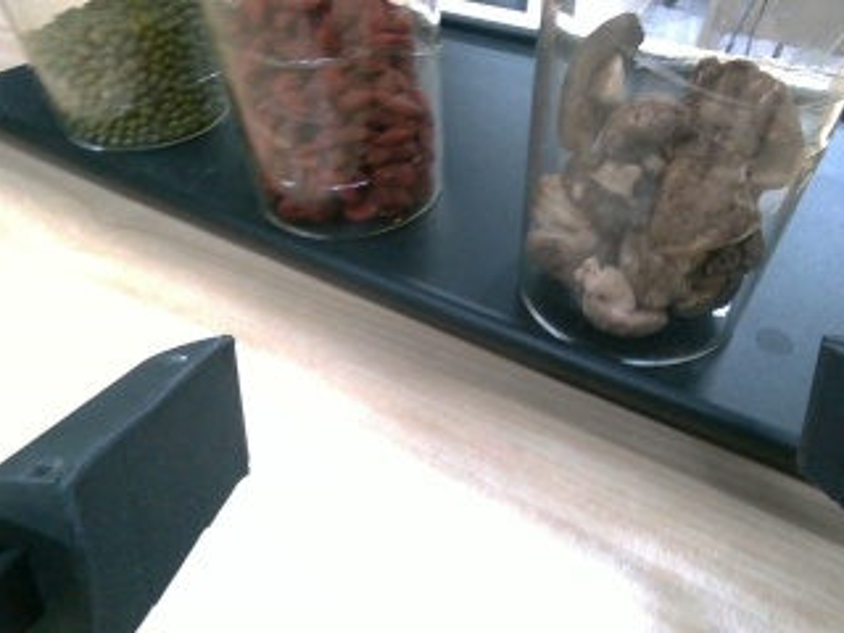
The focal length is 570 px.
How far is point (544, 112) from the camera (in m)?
0.132
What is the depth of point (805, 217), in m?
0.194
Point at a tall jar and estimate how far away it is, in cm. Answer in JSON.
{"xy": [328, 59], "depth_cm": 15.4}
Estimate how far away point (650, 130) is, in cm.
11.8
